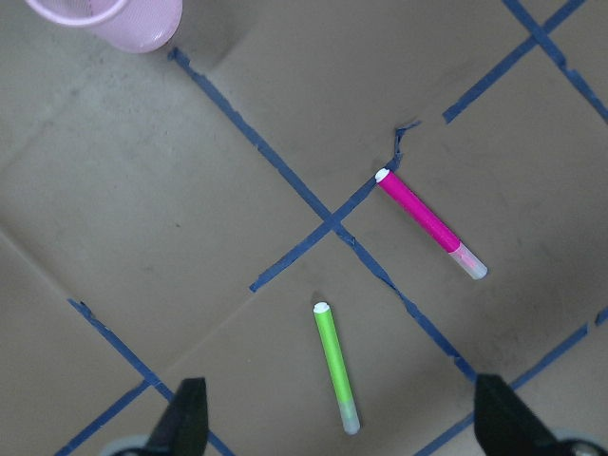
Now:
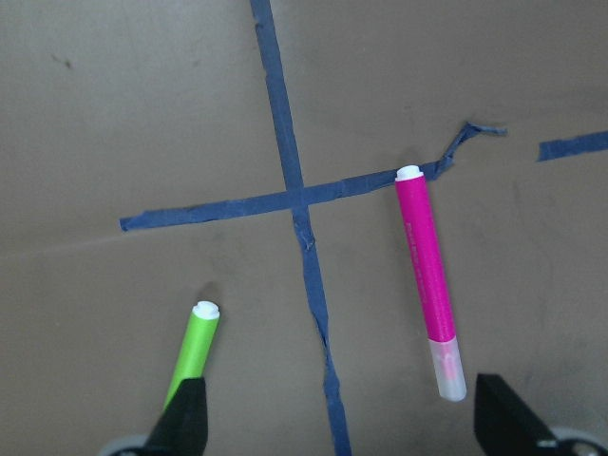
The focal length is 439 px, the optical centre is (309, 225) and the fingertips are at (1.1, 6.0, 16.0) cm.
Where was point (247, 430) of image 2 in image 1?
[381, 359]
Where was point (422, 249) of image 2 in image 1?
[413, 208]
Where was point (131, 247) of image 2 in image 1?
[263, 298]
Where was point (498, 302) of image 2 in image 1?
[474, 210]
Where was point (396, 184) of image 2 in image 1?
[379, 184]
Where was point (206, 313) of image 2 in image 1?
[322, 309]
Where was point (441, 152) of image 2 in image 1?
[392, 152]
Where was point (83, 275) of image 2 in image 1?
[247, 327]
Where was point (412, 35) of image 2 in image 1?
[339, 103]
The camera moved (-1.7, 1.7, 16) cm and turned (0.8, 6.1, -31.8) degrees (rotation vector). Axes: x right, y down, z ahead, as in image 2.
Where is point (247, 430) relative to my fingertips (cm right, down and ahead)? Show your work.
In image 1: (381, 359)
Lens distortion: small
With the camera's turn undone = (381, 359) rotated by (-0.8, -6.1, 31.8) degrees = (253, 370)
Parallax in y = 370 - 430 = -60 px
Pixels from centre = 370 - 225 = 145 px
Depth = (focal length * move down - pixels from centre * move ahead) / parallax = (439 * 1.7 - 145 * 16) / (-60) = (746.3 - 2320) / (-60) = -1573.7 / (-60) = 26.2 cm
Right of the camera = (x - centre x) * depth / focal length = (247 - 309) * 26.2 / 439 = -3.7 cm
Down from the camera = (y - centre y) * depth / focal length = (430 - 225) * 26.2 / 439 = 12.2 cm
From the fingertips = (right, down, depth) - fingertips = (-3.7, 12.2, 26.2) - (1.1, 6.0, 16.0) = (-4.8, 6.2, 10.2) cm
Between the fingers? no
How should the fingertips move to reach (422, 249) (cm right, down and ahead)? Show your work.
In image 1: (413, 208)
Lens distortion: small
With the camera's turn undone = (413, 208) rotated by (-0.8, -6.1, 31.8) degrees = (359, 258)
Parallax in x = 359 - 422 = -63 px
Pixels from centre = 359 - 309 = 50 px
Depth = (focal length * move right - pixels from centre * move ahead) / parallax = (439 * (-1.7) - 50 * 16) / (-63) = (-746.3 - 800) / (-63) = -1546.3 / (-63) = 24.5 cm
Right of the camera = (x - centre x) * depth / focal length = (422 - 309) * 24.5 / 439 = 6.3 cm
Down from the camera = (y - centre y) * depth / focal length = (249 - 225) * 24.5 / 439 = 1.3 cm
From the fingertips = (right, down, depth) - fingertips = (6.3, 1.3, 24.5) - (1.1, 6.0, 16.0) = (5.2, -4.7, 8.5) cm
Between the fingers? no
